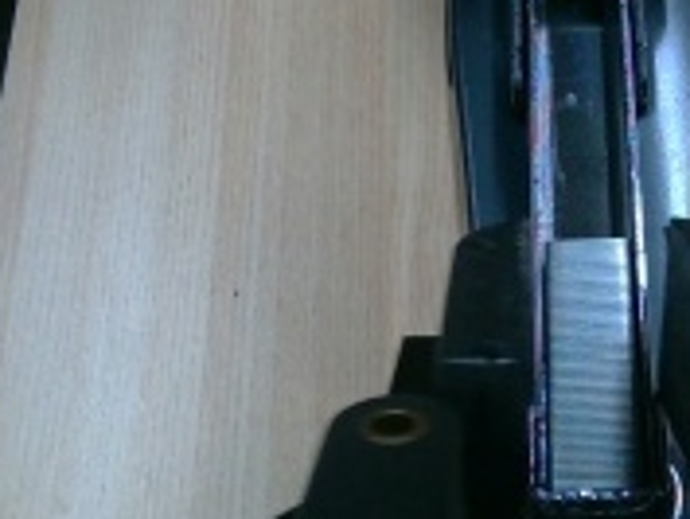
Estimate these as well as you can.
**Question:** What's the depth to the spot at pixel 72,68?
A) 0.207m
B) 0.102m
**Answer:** A)

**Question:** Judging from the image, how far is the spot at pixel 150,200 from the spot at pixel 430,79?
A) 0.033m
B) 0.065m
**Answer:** B)

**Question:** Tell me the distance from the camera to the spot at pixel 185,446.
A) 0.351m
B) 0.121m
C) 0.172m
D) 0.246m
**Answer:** C)

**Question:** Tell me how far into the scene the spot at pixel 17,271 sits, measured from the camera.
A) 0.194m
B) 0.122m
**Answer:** A)

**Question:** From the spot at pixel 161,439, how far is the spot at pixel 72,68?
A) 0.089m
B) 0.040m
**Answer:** A)

